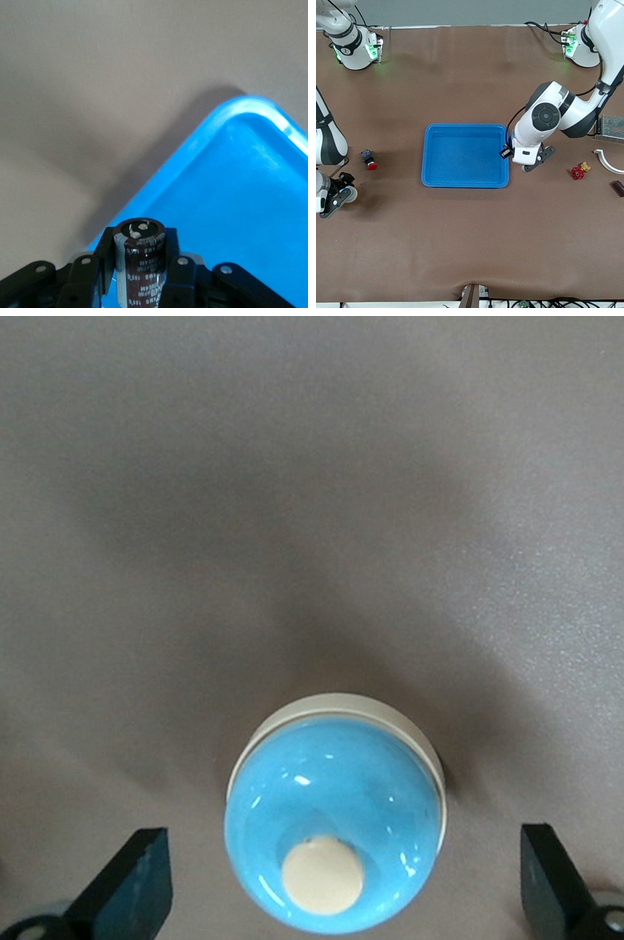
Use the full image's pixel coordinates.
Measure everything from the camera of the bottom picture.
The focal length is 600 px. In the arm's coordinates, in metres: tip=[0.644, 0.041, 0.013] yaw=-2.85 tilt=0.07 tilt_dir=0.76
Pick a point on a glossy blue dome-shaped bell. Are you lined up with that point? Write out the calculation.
Glossy blue dome-shaped bell: at (336, 825)
Going straight down, the gripper lands at: (345, 835)
Offset right in the image ≈ 0.000 m
Offset up in the image ≈ 0.014 m
Image right, in the arm's axes = (cos(yaw), sin(yaw)) = (cos(-2.85), sin(-2.85)) = (-0.958, -0.287)
Image up, in the arm's axes = (-sin(yaw), cos(yaw)) = (0.287, -0.958)
Move = offset right × image right + offset up × image up = 0.000 × (-0.958, -0.287) + 0.014 × (0.287, -0.958) = (0.004, -0.013) m
Goal = tip + move = (0.644, 0.041) + (0.004, -0.013) = (0.648, 0.028) m
Length of the move = √(0.004² + (-0.013)²) = 0.014 m
Lined up (within 0.02 m)? 0.014 < 0.02, so yes
